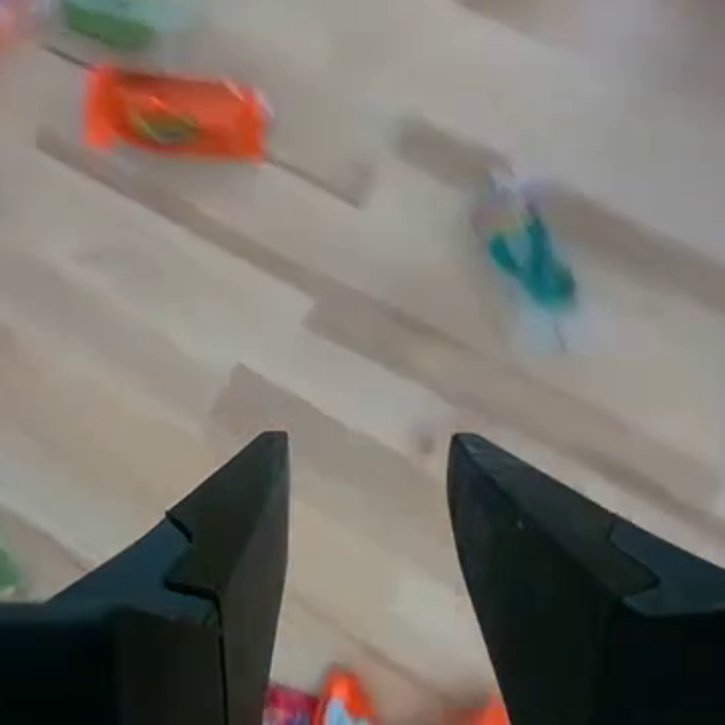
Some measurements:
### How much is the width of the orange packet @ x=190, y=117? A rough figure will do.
Close to 0.03 metres.

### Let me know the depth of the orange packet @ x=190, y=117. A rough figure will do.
Somewhere near 0.27 metres.

